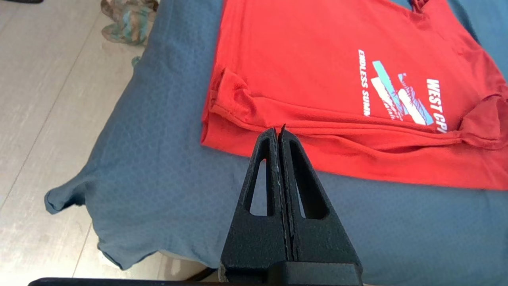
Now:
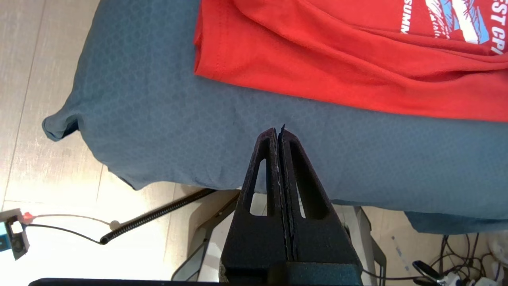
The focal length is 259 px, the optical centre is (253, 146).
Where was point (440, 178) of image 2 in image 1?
[424, 242]
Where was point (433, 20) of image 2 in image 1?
[387, 107]
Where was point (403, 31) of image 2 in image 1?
[366, 114]
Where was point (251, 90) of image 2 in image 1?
[247, 159]
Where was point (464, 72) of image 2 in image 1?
[419, 146]
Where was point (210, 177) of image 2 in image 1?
[206, 245]
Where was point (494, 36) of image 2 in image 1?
[437, 120]
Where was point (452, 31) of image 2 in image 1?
[403, 115]
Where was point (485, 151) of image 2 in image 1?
[458, 215]
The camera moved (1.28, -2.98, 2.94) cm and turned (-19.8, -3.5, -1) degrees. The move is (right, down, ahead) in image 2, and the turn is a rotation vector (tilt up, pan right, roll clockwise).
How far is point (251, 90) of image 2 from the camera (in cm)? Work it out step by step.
In image 1: (247, 159)
Lens distortion: small
Corrected for the turn = (247, 159) rotated by (19.8, 3.5, 1) degrees = (264, 67)
Disparity in y = 67 - 90 = -23 px
Pixels from centre = 67 - 146 = -79 px
Depth = (focal length * move down - pixels from centre * move ahead) / disparity = (259 * (-2.98) - (-79) * 2.94) / (-23) = (-771.82 - (-232.26)) / (-23) = -539.56 / (-23) = 23.5 cm
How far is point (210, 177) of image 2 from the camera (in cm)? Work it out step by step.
In image 1: (206, 245)
Lens distortion: small
Corrected for the turn = (206, 245) rotated by (19.8, 3.5, 1) degrees = (224, 150)
Disparity in y = 150 - 177 = -27 px
Pixels from centre = 150 - 146 = 4 px
Depth = (focal length * move down - pixels from centre * move ahead) / disparity = (259 * (-2.98) - 4 * 2.94) / (-27) = (-771.82 - 11.76) / (-27) = -783.58 / (-27) = 29.0 cm
